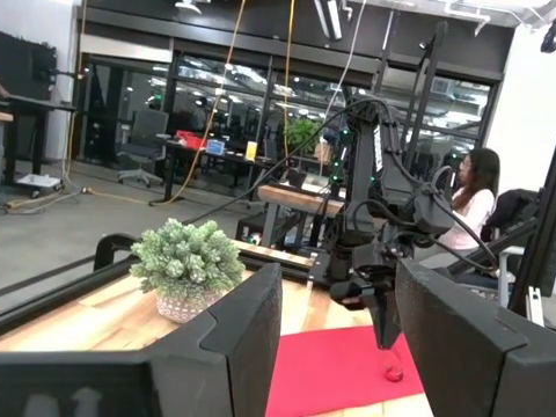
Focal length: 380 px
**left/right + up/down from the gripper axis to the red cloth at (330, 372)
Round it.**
2 centimeters right; 30 centimeters down

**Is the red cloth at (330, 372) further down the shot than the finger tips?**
yes

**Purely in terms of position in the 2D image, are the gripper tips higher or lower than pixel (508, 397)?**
higher

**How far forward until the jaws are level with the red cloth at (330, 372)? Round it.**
29 centimeters

